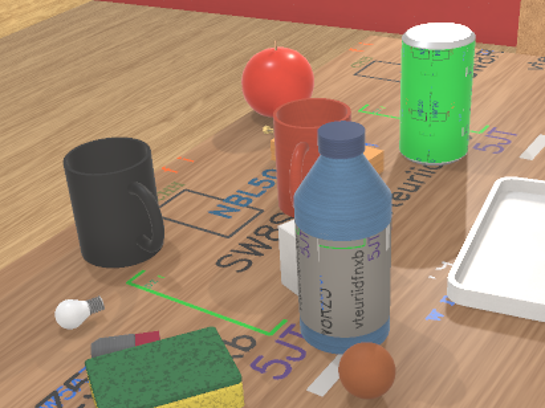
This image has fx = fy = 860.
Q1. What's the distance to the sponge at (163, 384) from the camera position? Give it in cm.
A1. Approx. 53.5cm

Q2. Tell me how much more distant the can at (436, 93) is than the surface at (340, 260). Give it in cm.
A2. Approx. 24.3cm

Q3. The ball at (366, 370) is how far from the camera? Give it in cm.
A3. Approx. 53.4cm

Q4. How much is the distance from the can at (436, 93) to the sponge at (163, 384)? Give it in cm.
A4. Approx. 40.7cm

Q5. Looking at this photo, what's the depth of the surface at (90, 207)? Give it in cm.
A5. Approx. 68.5cm

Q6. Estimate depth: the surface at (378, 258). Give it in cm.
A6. Approx. 56.7cm

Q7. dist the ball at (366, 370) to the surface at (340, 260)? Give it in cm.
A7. Approx. 7.3cm

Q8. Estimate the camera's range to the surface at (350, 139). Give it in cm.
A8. Approx. 53.7cm

